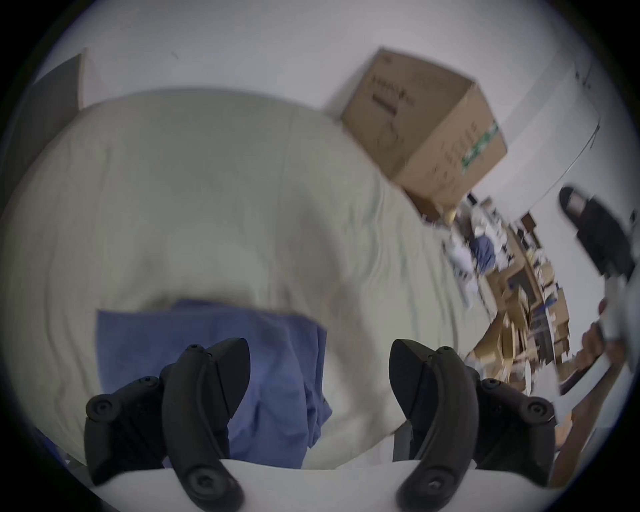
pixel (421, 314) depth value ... 34 cm
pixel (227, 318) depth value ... 18 cm
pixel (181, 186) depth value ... 25 cm
